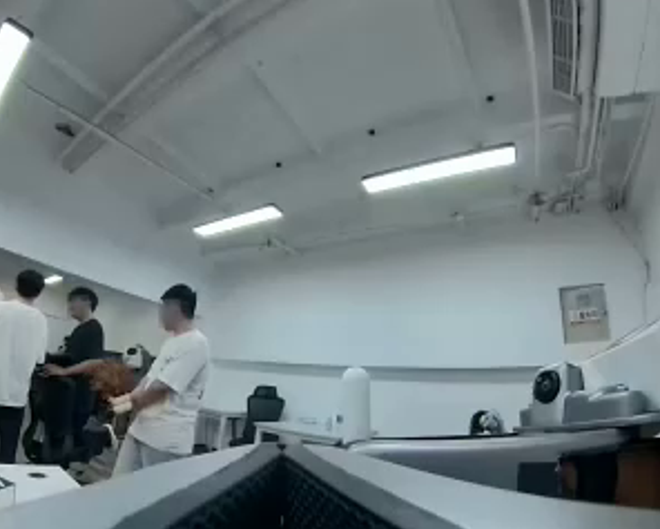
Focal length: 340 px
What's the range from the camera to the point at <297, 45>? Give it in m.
2.303m.
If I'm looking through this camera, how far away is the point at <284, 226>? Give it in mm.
Estimated at 4639mm.
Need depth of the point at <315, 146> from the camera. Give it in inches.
Approximately 126.8in.
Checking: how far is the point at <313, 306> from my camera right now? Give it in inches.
Depth: 174.5in.
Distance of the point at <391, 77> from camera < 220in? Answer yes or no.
Yes.
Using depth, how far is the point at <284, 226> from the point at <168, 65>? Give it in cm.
I'd say 262.1cm.
